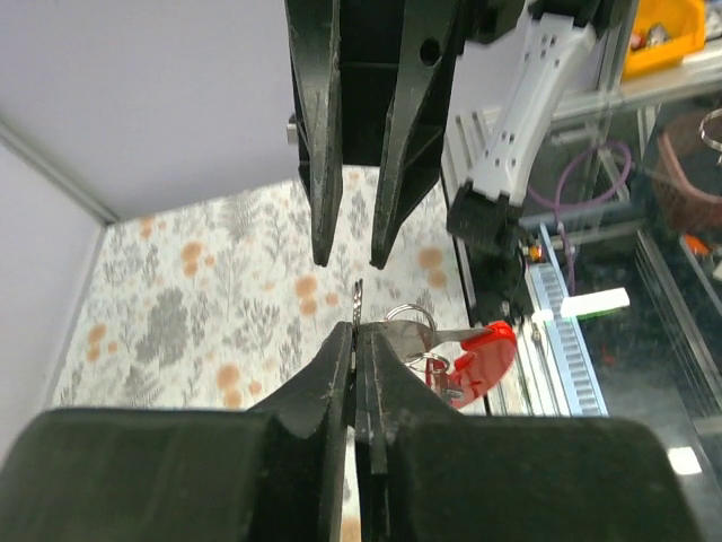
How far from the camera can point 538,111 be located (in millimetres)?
468

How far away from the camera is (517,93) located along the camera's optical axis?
18.76 inches

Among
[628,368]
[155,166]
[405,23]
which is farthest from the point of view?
[155,166]

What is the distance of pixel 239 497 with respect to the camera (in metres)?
0.03

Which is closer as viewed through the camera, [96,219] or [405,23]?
[405,23]

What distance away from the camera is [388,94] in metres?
0.19

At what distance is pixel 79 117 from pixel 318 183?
31.97 inches

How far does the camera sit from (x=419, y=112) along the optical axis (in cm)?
16.0

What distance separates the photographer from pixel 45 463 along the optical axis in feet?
0.10

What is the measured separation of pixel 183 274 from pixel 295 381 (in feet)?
2.54

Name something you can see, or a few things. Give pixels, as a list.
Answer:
- thin silvery keyring (358, 295)
- red plastic tag (491, 350)

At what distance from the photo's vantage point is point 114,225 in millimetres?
931

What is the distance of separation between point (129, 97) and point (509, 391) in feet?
2.47

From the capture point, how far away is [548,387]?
20.90 inches

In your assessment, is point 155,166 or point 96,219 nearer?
point 155,166

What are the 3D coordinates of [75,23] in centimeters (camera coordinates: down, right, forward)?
(-36.9, -42.0, 63.0)

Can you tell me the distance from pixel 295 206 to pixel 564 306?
19.09 inches

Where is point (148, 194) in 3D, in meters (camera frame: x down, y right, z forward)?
(-0.175, -0.458, 0.927)
